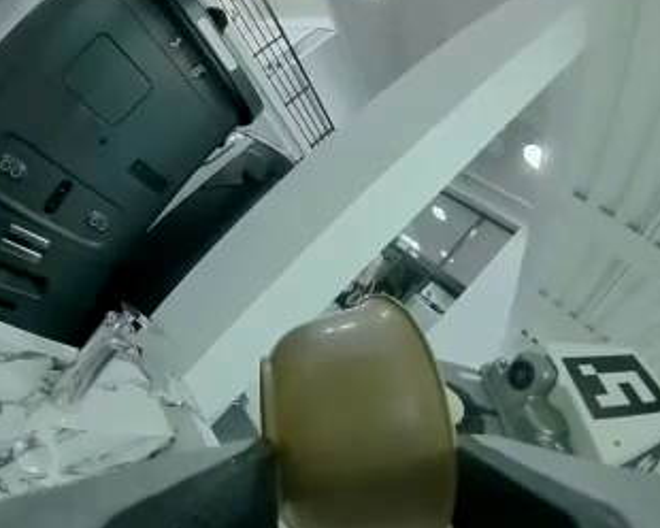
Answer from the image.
please estimate depth for the spot at pixel (518,477)
Measure in inches. Number only.
2.7
what is distance of the bowl at pixel (363,433) to the camera
Measure in inches. Number only.
3.9
Tell me the distance from the viewpoint to the spot at pixel (328,282). Measure in inches. Number only.
30.0
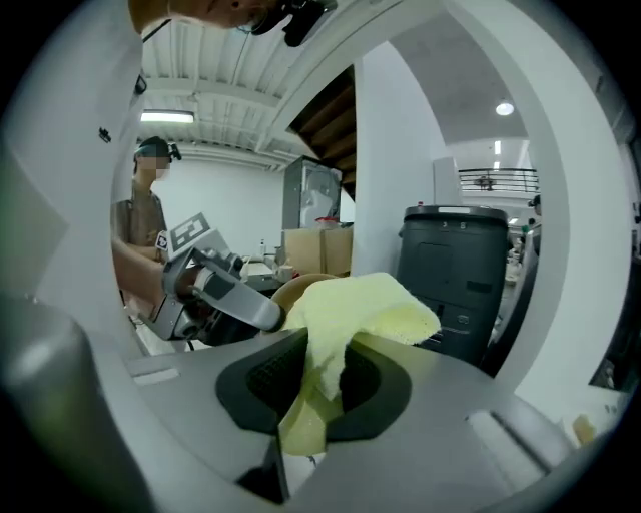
please estimate depth for the cloth at pixel (356,312)
Measure in inches. Number only.
3.9
what is distance of the spot at pixel (243,301) to the camera
Measure in inches. Number only.
4.6
Tell me the distance from the viewpoint to the spot at pixel (296,150). Measure in inches. Number only.
97.8
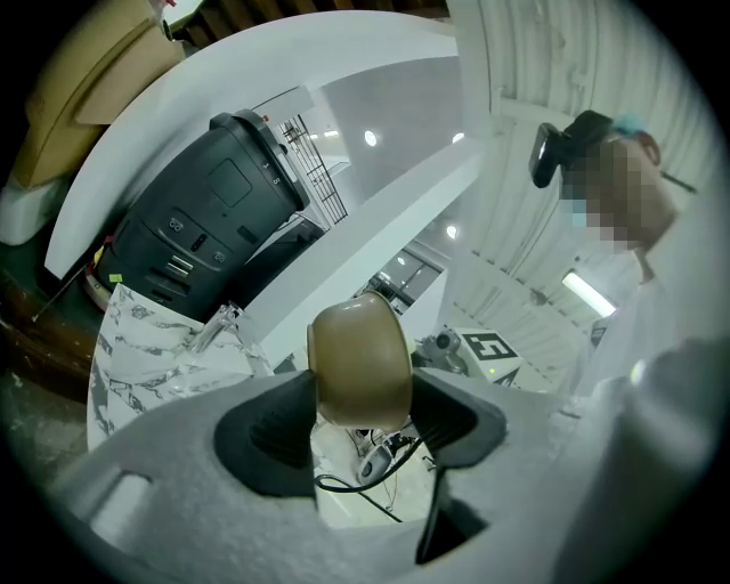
please estimate depth for the tan bowl at pixel (361,362)
Measure in inches. Number only.
4.1
what is distance of the spot at pixel (501,286) to the camera
Measure in inches. Number only.
85.2
Tell me the distance from the viewpoint to the spot at pixel (319,168). Measure in inches. Number only.
185.0
